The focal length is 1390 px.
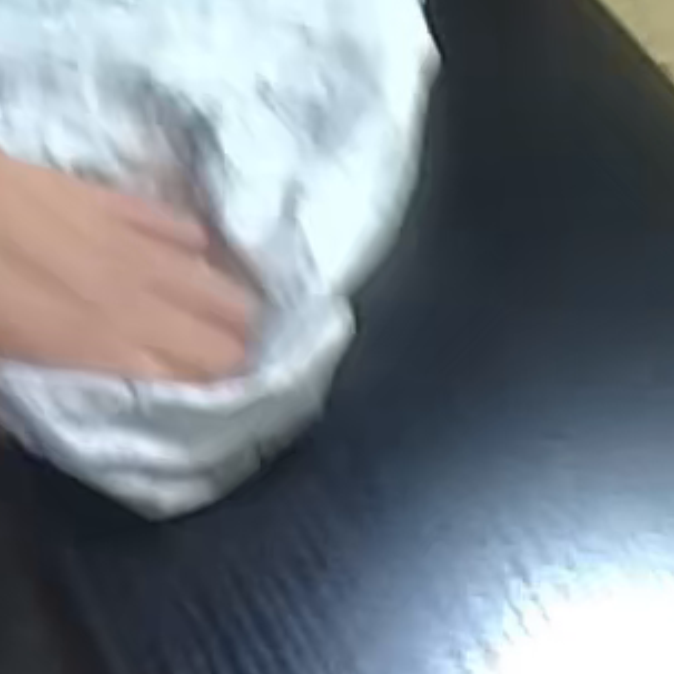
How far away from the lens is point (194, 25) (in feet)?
1.25

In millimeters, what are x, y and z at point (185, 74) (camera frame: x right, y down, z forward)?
(-40, -68, 374)

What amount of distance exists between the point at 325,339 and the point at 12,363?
0.232ft

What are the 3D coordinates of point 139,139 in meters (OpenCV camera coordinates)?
(-0.053, -0.052, 0.378)

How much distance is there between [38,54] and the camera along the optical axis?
39.4 centimetres

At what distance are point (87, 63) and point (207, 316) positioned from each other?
0.295 ft

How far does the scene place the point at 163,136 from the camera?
1.228 feet

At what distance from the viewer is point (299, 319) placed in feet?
1.04

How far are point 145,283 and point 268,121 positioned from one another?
0.181 feet

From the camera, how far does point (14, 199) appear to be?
34.8 cm

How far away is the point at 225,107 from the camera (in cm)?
36.6

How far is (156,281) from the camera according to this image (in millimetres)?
346

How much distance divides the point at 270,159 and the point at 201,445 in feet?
0.28

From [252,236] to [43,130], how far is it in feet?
0.24

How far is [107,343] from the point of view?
32.2 cm

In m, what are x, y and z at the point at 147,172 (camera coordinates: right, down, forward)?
(-0.051, -0.044, 0.379)

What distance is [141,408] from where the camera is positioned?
30.7 centimetres

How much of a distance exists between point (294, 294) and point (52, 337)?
5.6cm
